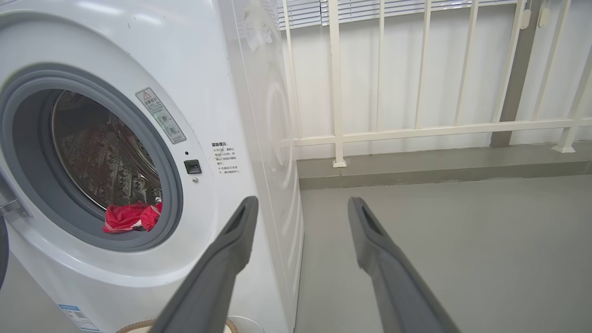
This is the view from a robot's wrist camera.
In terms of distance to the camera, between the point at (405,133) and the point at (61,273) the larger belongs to the point at (405,133).
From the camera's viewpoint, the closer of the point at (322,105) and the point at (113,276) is the point at (113,276).
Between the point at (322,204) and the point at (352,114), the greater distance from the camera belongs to the point at (352,114).
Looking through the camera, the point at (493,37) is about 1.027 m away.
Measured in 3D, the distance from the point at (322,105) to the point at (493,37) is 0.877 m.
